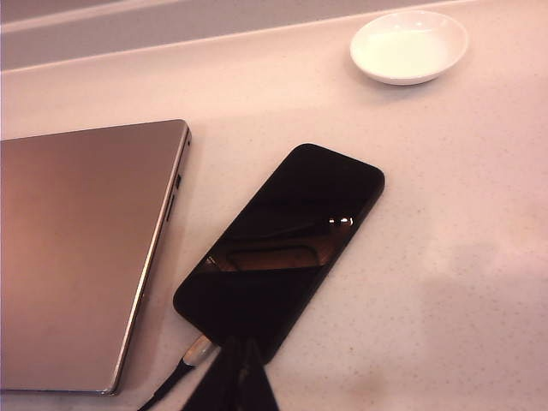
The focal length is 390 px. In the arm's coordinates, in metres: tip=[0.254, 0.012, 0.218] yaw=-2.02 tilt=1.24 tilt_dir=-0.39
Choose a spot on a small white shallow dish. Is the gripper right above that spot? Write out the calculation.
Small white shallow dish: pixel (404, 47)
Spot straight below the gripper: below the picture
Offset right in the picture ≈ 0.102 m
Offset up in the picture ≈ 0.322 m
Picture right, in the arm's axes = (cos(yaw), sin(yaw)) = (cos(-2.02), sin(-2.02)) = (-0.434, -0.901)
Picture up, in the arm's axes = (-sin(yaw), cos(yaw)) = (0.901, -0.434)
Move = offset right × picture right + offset up × picture up = 0.102 × (-0.434, -0.901) + 0.322 × (0.901, -0.434) = (0.246, -0.232) m
Target = tip + move = (0.254, 0.012) + (0.246, -0.232) = (0.500, -0.220) m
Distance to move = √(0.246² + (-0.232)²) = 0.338 m
Lined up (within 0.02 m)? 0.338 ≥ 0.02, so no
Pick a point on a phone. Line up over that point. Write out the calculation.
Phone: pixel (253, 282)
Spot straight below the gripper: below the picture
Offset right in the picture ≈ -0.033 m
Offset up in the picture ≈ 0.089 m
Picture right, in the arm's axes = (cos(yaw), sin(yaw)) = (cos(-2.02), sin(-2.02)) = (-0.434, -0.901)
Picture up, in the arm's axes = (-sin(yaw), cos(yaw)) = (0.901, -0.434)
Move = offset right × picture right + offset up × picture up = -0.033 × (-0.434, -0.901) + 0.089 × (0.901, -0.434) = (0.095, -0.009) m
Target = tip + move = (0.254, 0.012) + (0.095, -0.009) = (0.349, 0.003) m
Distance to move = √(0.095² + (-0.009)²) = 0.095 m
Already lined up (within 0.02 m)? 0.095 ≥ 0.02, so no
